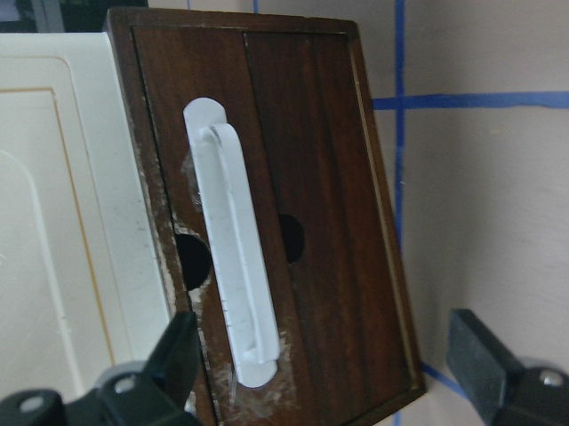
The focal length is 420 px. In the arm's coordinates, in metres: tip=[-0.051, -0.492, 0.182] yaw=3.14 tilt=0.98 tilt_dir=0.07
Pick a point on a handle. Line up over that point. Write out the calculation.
Handle: at (214, 141)
Going straight down, the gripper lands at: (562, 227)
Error right in the image ≈ -0.148 m
Error up in the image ≈ 0.052 m
Image right, in the arm's axes = (cos(yaw), sin(yaw)) = (cos(3.14), sin(3.14)) = (-1.000, 0.002)
Image up, in the arm's axes = (-sin(yaw), cos(yaw)) = (-0.002, -1.000)
Move = error right * image right + error up * image up = -0.148 * (-1.000, 0.002) + 0.052 * (-0.002, -1.000) = (0.148, -0.052) m
Goal = tip + move = (-0.051, -0.492) + (0.148, -0.052) = (0.097, -0.544) m
Length of the move = sqrt(0.148^2 + (-0.052)^2) = 0.157 m
Lined up before the move (within 0.02 m)? 0.157 >= 0.02, so no
